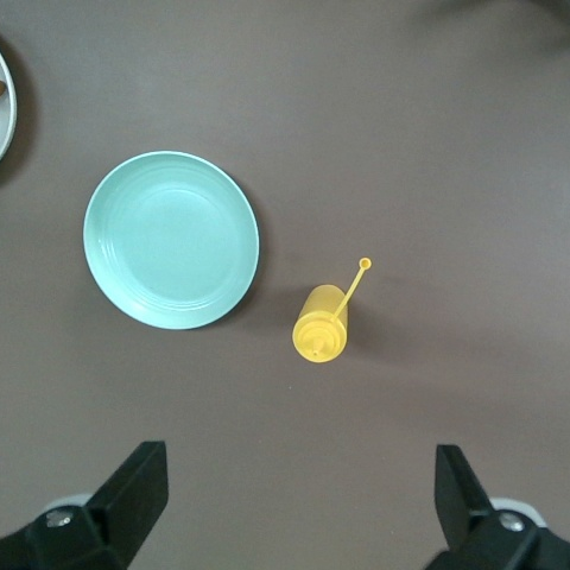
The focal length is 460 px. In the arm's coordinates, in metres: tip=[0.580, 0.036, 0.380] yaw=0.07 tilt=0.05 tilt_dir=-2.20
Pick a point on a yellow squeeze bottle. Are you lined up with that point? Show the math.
Yellow squeeze bottle: at (321, 331)
Spot straight below the gripper: (329, 309)
Error right in the picture ≈ -0.006 m
Error up in the picture ≈ -0.015 m
Picture right, in the arm's axes = (cos(yaw), sin(yaw)) = (cos(0.07), sin(0.07)) = (0.998, 0.070)
Picture up, in the arm's axes = (-sin(yaw), cos(yaw)) = (-0.070, 0.998)
Move = error right · picture right + error up · picture up = -0.006 · (0.998, 0.070) + (-0.015) · (-0.070, 0.998) = (-0.005, -0.015) m
New position = tip + move = (0.580, 0.036) + (-0.005, -0.015) = (0.575, 0.021) m
Distance to move = √((-0.005)² + (-0.015)²) = 0.016 m
Lined up (within 0.02 m)? 0.016 < 0.02, so yes
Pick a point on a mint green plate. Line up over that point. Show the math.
Mint green plate: at (170, 225)
Spot straight below the gripper: (329, 309)
Error right in the picture ≈ -0.185 m
Error up in the picture ≈ 0.076 m
Picture right, in the arm's axes = (cos(yaw), sin(yaw)) = (cos(0.07), sin(0.07)) = (0.998, 0.070)
Picture up, in the arm's axes = (-sin(yaw), cos(yaw)) = (-0.070, 0.998)
Move = error right · picture right + error up · picture up = -0.185 · (0.998, 0.070) + 0.076 · (-0.070, 0.998) = (-0.190, 0.063) m
New position = tip + move = (0.580, 0.036) + (-0.190, 0.063) = (0.390, 0.099) m
Distance to move = √((-0.190)² + 0.063²) = 0.200 m
Lined up before moving (within 0.02 m)? 0.200 ≥ 0.02, so no
